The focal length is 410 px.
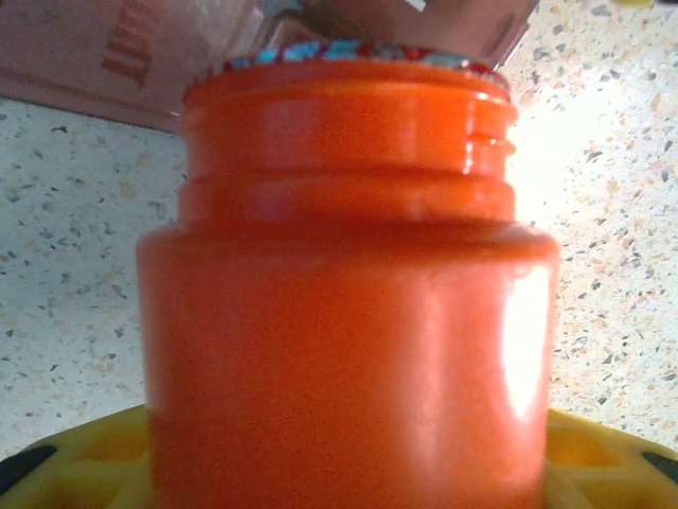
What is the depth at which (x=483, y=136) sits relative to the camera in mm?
52

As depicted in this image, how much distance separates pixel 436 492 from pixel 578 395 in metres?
0.12

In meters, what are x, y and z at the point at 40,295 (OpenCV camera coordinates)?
(-0.081, 0.011, 0.111)

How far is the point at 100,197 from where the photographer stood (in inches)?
4.00

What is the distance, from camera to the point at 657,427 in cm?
14.7

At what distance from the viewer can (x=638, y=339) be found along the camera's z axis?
130mm

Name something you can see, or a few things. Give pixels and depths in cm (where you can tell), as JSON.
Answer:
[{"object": "orange bottle", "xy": [350, 318], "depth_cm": 4.4}, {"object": "containers", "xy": [106, 53]}]

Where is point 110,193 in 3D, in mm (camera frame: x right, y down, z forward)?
(-57, -15, 101)

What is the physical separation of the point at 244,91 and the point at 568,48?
0.276ft

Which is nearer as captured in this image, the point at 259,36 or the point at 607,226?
the point at 259,36

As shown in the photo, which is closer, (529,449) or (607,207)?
(529,449)

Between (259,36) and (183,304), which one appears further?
(259,36)

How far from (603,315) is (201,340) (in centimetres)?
12.5

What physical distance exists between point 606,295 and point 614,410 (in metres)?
0.05

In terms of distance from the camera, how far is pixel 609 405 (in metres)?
0.14

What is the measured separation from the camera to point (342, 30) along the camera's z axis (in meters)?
0.07

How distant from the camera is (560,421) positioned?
0.07 meters

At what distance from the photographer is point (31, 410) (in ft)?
0.42
